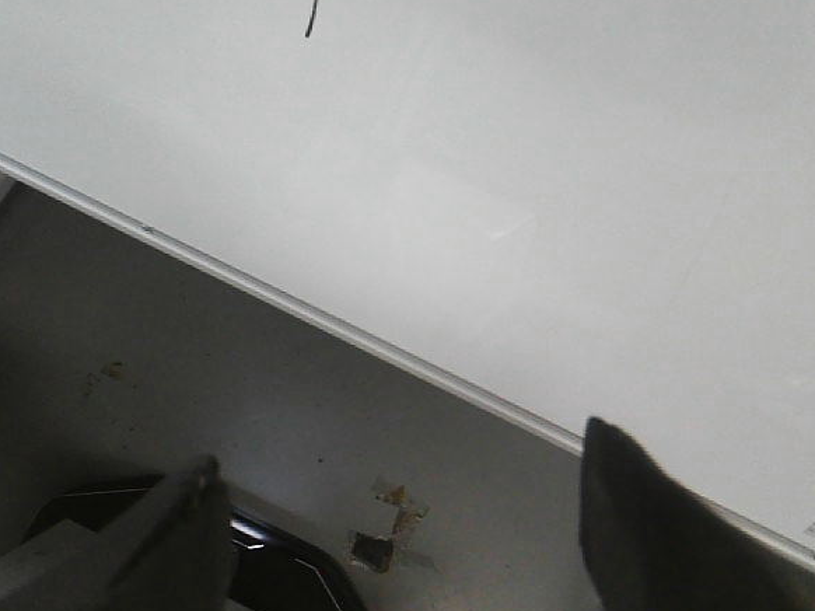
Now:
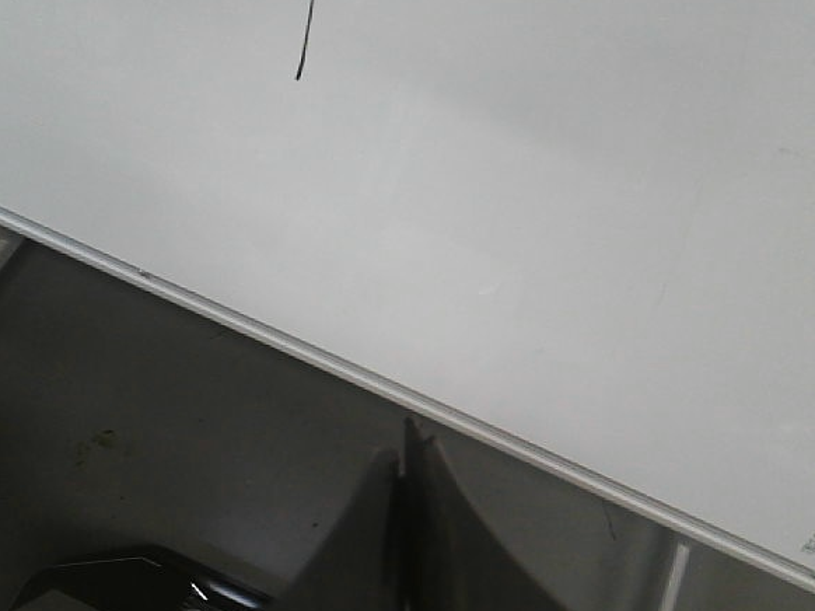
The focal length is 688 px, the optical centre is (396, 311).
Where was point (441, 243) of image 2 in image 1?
[456, 216]
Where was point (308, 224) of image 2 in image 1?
[317, 190]
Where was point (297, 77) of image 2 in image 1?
[307, 35]
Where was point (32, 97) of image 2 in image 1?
[26, 42]
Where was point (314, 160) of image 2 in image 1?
[324, 124]
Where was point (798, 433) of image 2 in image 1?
[813, 424]
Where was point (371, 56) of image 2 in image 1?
[387, 16]
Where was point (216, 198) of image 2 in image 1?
[221, 157]
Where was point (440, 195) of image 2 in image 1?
[456, 167]
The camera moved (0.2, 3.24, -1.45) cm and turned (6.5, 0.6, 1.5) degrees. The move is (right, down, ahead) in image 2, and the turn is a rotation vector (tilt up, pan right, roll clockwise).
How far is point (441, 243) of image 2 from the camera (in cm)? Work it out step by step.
Match in image 1: (456, 216)
Lens distortion: small
Without the rotation = (456, 216) rotated by (-6.5, -0.6, -1.5) degrees = (447, 293)
Shift in y = 293 - 243 = 50 px
Pixels from centre = 293 - 311 = -18 px
Depth = (focal length × move down - pixels from centre × move ahead) / shift = (688 × 3.24 - (-18) × (-1.45)) / 50 = (2229.12 - 26.1) / 50 = 2203.02 / 50 = 44.1 cm
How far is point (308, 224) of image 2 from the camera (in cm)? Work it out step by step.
Match in image 1: (317, 190)
Lens distortion: small
Without the rotation = (317, 190) rotated by (-6.5, -0.6, -1.5) degrees = (309, 271)
Shift in y = 271 - 224 = 47 px
Pixels from centre = 271 - 311 = -40 px
Depth = (focal length × move down - pixels from centre × move ahead) / shift = (688 × 3.24 - (-40) × (-1.45)) / 47 = (2229.12 - 58) / 47 = 2171.12 / 47 = 46.2 cm
